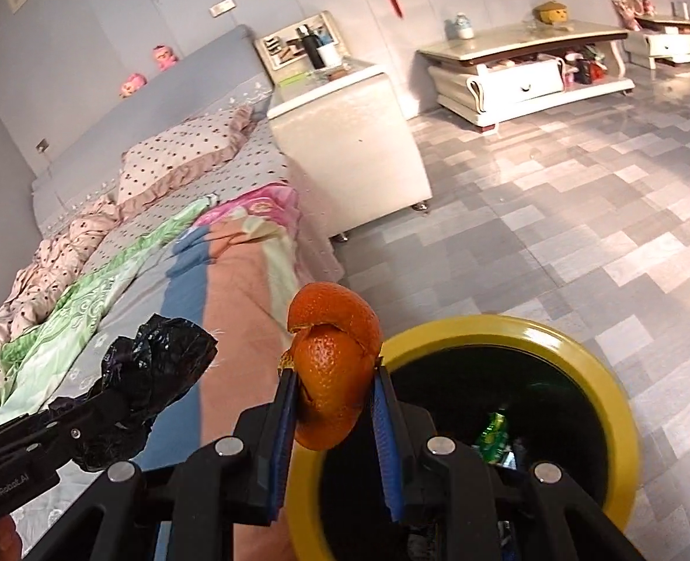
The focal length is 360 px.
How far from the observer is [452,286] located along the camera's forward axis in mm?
1071

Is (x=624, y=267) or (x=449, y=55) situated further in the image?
(x=449, y=55)

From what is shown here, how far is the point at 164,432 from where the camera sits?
1.246 feet

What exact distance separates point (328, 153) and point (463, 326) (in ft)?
3.41

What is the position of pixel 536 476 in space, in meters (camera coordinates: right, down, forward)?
(0.044, 0.044, 0.064)

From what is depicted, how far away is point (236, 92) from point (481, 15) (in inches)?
66.92

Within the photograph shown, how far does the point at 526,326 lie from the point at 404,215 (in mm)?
1202

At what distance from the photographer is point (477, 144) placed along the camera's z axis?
65.74 inches

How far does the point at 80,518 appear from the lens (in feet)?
0.15

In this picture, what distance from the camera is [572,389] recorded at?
0.781ft

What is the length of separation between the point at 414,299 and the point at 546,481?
1.04m

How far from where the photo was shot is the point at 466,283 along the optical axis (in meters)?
1.05

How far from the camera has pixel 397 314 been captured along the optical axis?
1.07 m

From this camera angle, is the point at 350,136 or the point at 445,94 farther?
the point at 445,94

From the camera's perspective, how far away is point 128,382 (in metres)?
0.17

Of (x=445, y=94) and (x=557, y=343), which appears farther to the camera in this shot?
(x=445, y=94)

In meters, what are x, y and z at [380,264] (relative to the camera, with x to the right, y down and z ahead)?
(0.128, -0.058, 1.278)

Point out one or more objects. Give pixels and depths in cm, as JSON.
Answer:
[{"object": "bag", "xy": [153, 369], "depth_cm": 16.9}, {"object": "green wrapper", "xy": [494, 428], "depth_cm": 34.8}]
